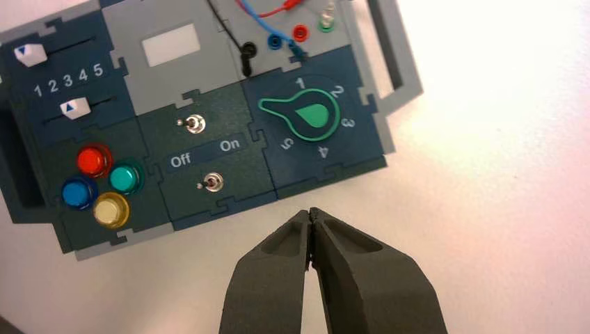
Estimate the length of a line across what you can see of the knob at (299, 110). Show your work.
Real size ≈ 3.8 cm
Opposite edges: (296, 94), (306, 140)
Size in pixels = √((306 − 296)² + (140 − 94)²) = 47 px
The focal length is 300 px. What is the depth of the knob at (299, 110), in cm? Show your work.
Distance = focal length × real size ÷ size in pixels = 300 × 3.8 ÷ 47 = 24.3 cm
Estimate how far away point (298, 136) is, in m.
0.24
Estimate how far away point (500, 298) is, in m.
0.34
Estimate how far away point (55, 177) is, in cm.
27.0
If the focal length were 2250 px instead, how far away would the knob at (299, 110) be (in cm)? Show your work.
Distance = focal length × real size ÷ size in pixels = 2250 × 3.8 ÷ 47 = 181.9 cm
